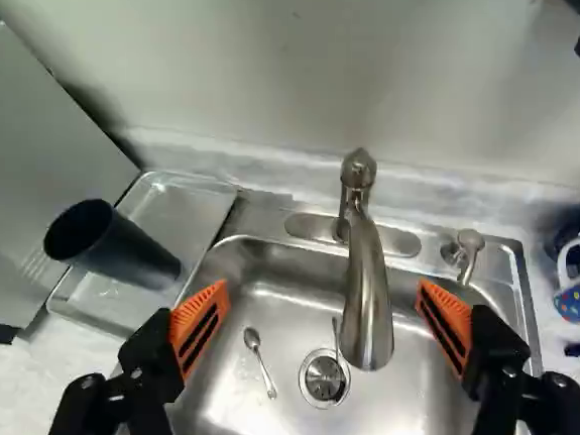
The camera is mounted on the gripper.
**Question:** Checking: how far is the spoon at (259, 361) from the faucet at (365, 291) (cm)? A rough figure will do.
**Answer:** About 46 centimetres apart.

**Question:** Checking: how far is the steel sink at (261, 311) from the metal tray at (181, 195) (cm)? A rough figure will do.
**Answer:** About 33 centimetres apart.

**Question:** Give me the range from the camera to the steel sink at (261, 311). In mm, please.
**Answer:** Looks like 604 millimetres.

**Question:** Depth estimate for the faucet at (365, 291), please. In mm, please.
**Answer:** Its depth is about 216 millimetres.

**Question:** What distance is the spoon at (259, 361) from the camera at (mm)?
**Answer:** I'd estimate 556 millimetres.

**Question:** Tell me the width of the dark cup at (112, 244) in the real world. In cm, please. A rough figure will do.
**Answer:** My estimate is 9 centimetres.

